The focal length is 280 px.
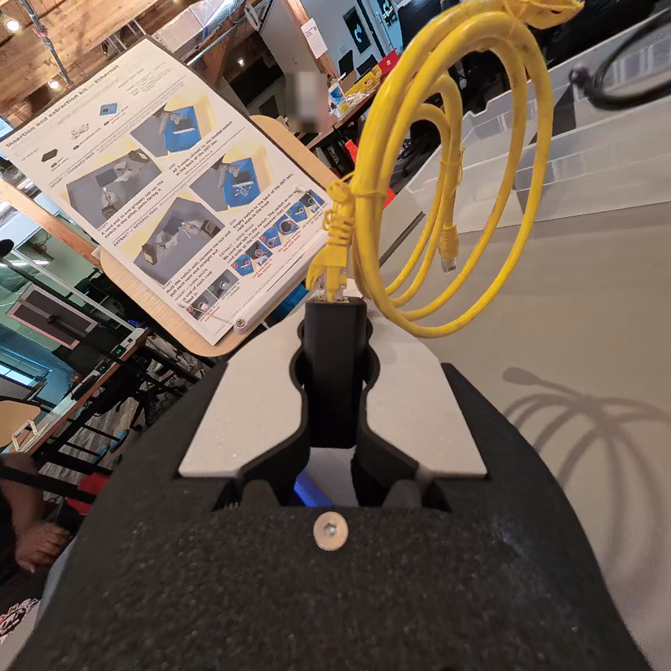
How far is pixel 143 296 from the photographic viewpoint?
15.43 inches

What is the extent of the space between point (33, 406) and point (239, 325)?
8.518 ft

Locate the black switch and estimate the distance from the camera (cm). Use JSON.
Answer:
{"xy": [332, 370], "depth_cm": 9.5}

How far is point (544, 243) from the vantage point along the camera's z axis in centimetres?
33.3

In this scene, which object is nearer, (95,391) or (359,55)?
(95,391)

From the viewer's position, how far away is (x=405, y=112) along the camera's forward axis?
8.7 centimetres

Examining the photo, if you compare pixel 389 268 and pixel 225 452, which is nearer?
pixel 225 452

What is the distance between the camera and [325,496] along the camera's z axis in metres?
0.29

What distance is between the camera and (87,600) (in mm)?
44

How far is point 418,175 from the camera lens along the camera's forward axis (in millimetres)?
440

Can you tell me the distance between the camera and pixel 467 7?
0.09m

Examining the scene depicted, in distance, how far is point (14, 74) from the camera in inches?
128.82

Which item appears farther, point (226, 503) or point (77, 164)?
point (77, 164)

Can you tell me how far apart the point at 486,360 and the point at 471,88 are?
13.200 feet

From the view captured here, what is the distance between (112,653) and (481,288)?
386 mm

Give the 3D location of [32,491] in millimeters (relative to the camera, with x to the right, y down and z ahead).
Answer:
(-1011, 520, 940)

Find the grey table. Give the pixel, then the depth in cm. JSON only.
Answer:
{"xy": [544, 308], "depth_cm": 28.0}

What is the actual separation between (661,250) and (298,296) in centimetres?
207.3

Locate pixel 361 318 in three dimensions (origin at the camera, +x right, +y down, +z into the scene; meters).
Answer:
(0.009, -0.006, 0.093)
